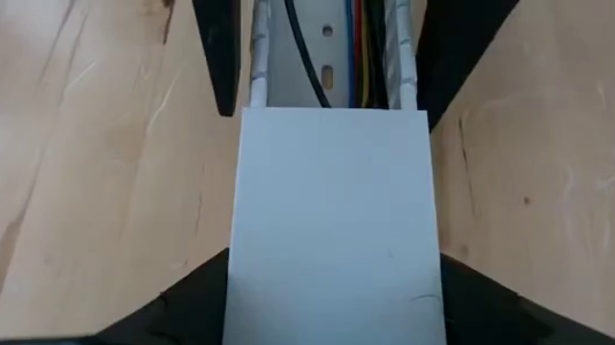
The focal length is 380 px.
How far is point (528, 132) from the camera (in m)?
0.153
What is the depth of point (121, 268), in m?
0.143
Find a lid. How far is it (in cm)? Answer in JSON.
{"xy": [326, 230], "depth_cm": 8.8}
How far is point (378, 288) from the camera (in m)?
0.083
